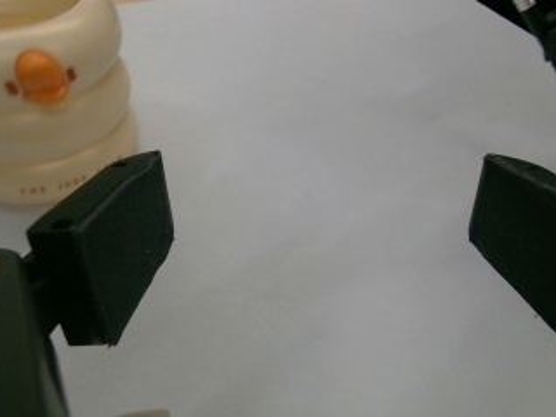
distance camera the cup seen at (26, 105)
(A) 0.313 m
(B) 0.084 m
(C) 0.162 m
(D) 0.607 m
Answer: (C) 0.162 m
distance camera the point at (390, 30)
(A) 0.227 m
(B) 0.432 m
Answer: (B) 0.432 m
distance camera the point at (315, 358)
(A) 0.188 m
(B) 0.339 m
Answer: (A) 0.188 m
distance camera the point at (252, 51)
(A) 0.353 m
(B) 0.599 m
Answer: (A) 0.353 m
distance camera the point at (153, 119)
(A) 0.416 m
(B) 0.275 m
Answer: (B) 0.275 m
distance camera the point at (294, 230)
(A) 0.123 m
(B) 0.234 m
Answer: (B) 0.234 m
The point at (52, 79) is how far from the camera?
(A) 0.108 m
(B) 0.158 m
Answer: (B) 0.158 m
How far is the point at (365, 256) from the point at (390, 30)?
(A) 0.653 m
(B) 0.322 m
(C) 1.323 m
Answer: (B) 0.322 m
